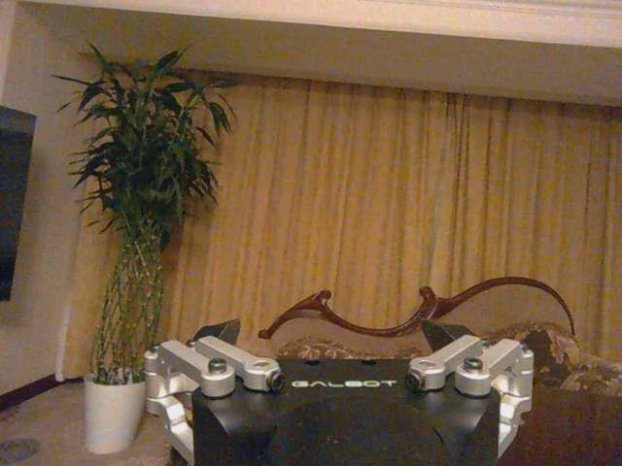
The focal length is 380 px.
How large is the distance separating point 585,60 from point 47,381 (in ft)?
12.35

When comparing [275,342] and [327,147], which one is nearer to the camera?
[275,342]

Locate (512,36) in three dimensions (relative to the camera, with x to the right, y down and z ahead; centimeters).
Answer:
(100.4, -101.4, 189.4)

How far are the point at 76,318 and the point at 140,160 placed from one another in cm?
144.3

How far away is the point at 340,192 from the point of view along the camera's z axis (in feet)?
8.70

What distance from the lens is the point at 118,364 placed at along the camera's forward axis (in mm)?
2017

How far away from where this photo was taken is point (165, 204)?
200.7cm

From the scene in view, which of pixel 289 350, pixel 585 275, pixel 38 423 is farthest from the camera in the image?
pixel 585 275

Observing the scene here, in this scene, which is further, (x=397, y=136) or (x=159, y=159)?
(x=397, y=136)

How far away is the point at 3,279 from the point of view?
5.996 ft

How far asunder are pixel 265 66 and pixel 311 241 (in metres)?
1.21

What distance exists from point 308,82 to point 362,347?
1.86 meters

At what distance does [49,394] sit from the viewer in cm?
242.8

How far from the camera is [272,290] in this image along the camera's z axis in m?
2.64

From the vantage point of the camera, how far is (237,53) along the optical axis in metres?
2.39

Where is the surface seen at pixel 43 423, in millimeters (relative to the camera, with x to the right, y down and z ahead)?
(-1470, 1015, 2069)

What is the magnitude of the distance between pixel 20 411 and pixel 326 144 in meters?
2.48

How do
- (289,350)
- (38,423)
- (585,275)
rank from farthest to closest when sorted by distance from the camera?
1. (585,275)
2. (38,423)
3. (289,350)

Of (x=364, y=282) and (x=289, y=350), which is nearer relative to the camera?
(x=289, y=350)

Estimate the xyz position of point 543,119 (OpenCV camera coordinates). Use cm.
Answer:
(163.0, -83.5, 266.3)

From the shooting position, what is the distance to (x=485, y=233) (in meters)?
2.61

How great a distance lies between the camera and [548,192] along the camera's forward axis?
2618 millimetres

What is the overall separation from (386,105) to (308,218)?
97.8 centimetres
